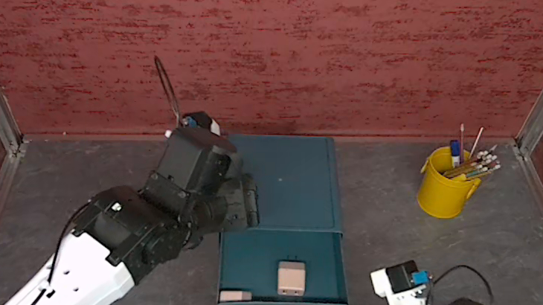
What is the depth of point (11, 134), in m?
1.24
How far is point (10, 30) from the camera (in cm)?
105.8
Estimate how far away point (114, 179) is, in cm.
115.8
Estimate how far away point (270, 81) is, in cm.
114.8
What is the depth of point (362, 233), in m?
1.08
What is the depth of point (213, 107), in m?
1.20
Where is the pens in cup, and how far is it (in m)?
(474, 161), 0.972 m
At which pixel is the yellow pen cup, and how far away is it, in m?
(442, 196), 1.059 m
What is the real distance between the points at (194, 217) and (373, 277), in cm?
23.2
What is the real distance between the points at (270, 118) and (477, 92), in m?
0.46
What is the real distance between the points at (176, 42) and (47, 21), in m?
0.25
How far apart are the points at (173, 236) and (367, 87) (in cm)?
77.6
